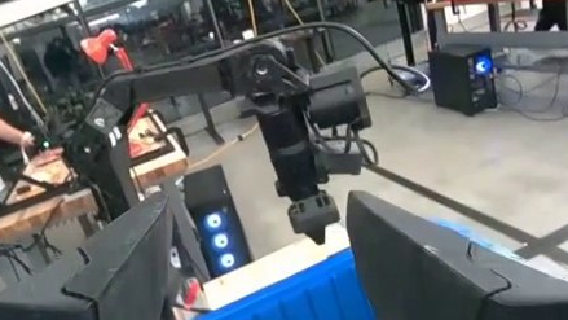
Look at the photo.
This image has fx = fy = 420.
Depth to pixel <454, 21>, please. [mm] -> It's 3629 mm away.
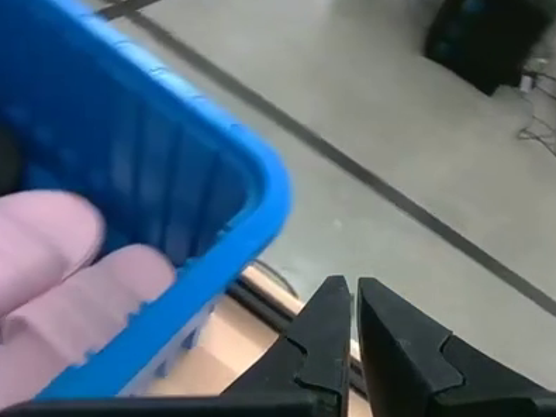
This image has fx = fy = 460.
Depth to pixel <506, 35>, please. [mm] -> It's 2119 mm away.
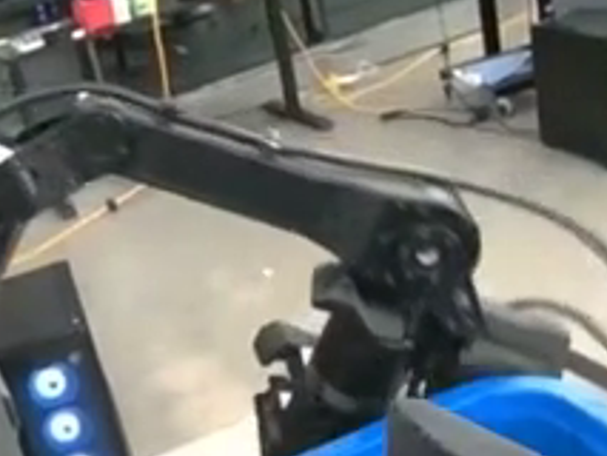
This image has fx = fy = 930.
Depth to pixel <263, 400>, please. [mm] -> It's 641 mm away.
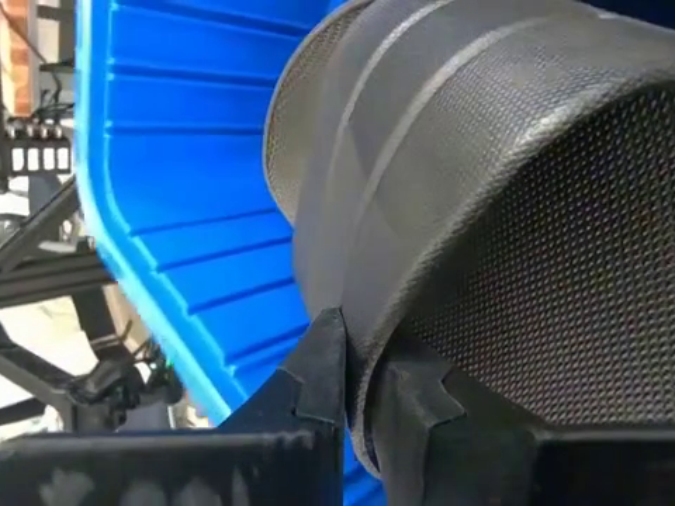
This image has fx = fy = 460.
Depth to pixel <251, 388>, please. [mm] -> It's 177 mm away.
